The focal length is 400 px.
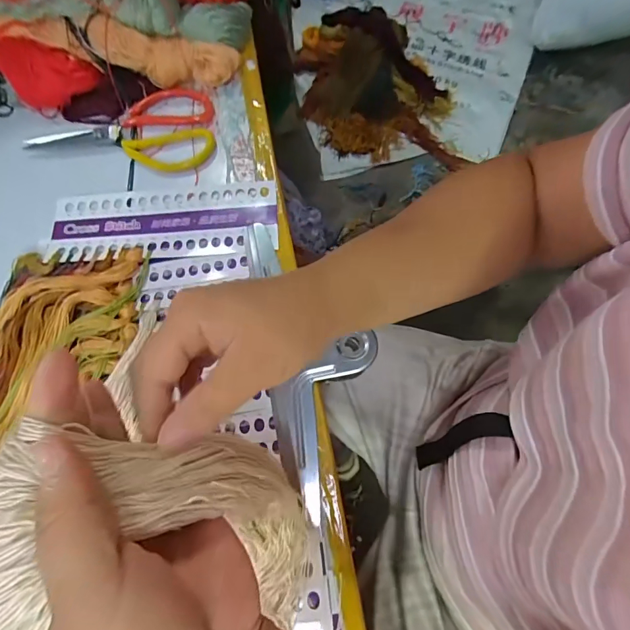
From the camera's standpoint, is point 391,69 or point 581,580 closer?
point 581,580

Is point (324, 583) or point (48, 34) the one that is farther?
point (48, 34)

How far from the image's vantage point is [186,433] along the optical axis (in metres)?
0.196

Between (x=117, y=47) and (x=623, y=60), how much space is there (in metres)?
1.382

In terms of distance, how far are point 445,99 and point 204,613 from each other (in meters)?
1.358

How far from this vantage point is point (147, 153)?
459 millimetres

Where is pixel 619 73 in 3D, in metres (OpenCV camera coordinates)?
(0.887, -0.704, 1.172)

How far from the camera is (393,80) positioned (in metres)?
1.157

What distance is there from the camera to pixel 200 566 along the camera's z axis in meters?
0.174

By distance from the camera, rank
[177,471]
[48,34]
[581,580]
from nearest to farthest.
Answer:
[177,471]
[581,580]
[48,34]

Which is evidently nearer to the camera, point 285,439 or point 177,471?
point 177,471

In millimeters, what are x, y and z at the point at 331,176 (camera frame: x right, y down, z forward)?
(48, -396, 1148)

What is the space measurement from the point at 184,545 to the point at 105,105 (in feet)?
1.611

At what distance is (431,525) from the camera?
0.386 metres

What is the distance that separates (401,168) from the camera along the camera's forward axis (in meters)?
1.150

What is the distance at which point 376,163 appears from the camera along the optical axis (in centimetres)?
115.0

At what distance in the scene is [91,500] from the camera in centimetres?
14.4

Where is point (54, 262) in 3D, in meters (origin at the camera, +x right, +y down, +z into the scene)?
(-0.268, -0.054, 0.413)

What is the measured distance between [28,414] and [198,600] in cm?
9.9

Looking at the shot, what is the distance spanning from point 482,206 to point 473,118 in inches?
42.38

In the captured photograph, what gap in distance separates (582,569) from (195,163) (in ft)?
1.578

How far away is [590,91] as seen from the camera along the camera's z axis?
119.4 centimetres

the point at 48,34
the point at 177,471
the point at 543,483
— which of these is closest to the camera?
the point at 177,471
